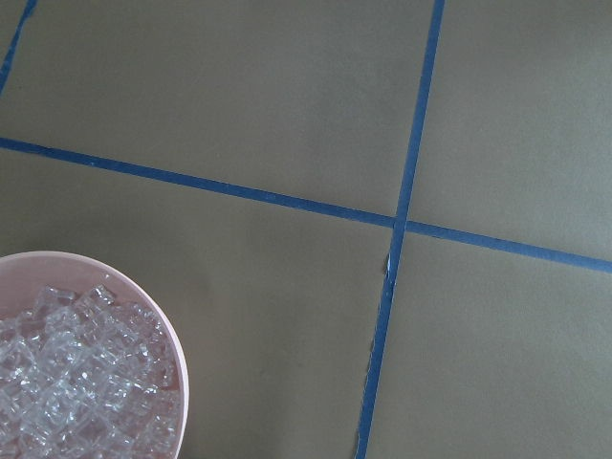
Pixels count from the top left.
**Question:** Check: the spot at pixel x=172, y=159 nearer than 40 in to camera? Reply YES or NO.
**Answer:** YES

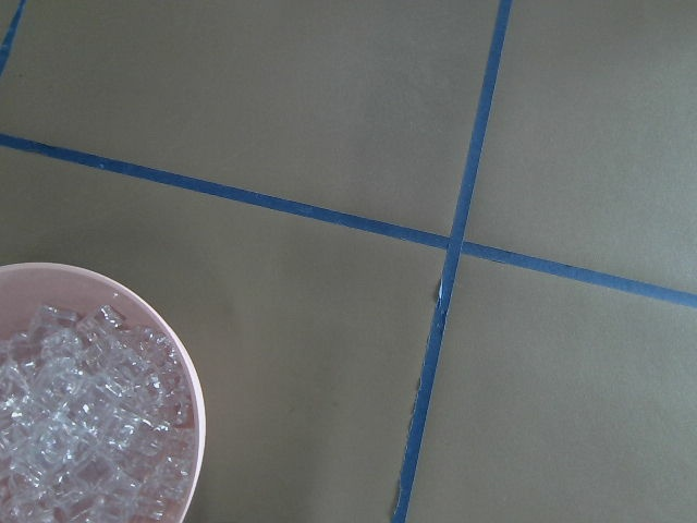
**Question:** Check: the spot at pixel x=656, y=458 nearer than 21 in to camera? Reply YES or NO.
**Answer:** YES

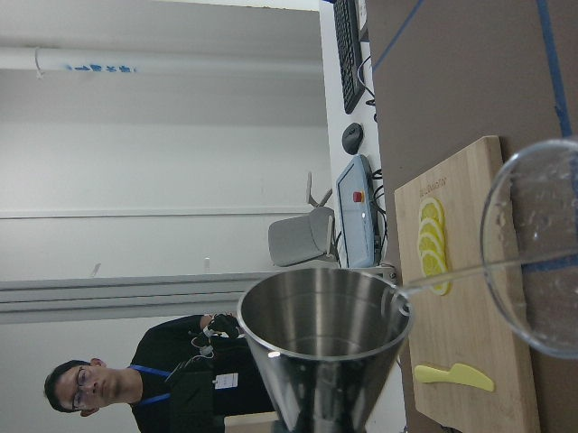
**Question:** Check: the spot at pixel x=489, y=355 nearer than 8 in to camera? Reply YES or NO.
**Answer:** NO

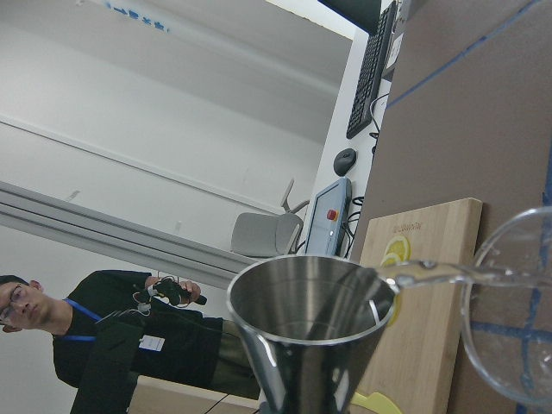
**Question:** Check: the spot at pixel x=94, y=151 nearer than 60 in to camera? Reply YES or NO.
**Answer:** NO

